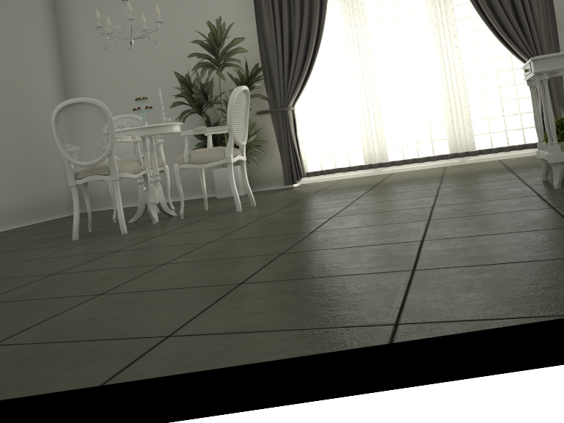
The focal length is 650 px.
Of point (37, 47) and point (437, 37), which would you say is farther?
point (37, 47)

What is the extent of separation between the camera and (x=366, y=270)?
2332mm

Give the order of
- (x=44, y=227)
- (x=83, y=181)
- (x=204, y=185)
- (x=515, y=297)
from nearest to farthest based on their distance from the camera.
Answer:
(x=515, y=297) → (x=83, y=181) → (x=204, y=185) → (x=44, y=227)

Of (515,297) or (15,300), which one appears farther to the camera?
(15,300)

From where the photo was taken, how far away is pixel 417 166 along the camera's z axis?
7.75 metres

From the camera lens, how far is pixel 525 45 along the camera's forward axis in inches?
266

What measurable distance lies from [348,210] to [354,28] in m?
3.68

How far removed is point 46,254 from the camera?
422cm

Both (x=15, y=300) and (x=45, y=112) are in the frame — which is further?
(x=45, y=112)

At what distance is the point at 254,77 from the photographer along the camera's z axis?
7388 mm

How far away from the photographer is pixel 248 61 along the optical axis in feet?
25.8

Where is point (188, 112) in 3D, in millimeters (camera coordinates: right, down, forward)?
(-1103, -1166, 7566)

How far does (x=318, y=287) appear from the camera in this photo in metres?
2.17

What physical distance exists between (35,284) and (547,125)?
3.04m

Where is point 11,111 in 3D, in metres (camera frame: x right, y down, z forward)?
(-3.23, -1.17, 7.48)

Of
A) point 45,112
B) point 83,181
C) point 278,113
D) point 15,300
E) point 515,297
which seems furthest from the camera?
point 45,112

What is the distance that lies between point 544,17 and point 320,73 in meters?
2.50

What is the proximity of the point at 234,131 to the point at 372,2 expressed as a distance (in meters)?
3.02

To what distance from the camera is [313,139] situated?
25.3ft

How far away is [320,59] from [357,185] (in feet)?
6.09

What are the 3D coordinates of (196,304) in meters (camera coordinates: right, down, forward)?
(-0.28, 0.30, 2.16)

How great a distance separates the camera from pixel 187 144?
5.42 meters

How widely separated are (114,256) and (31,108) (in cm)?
497
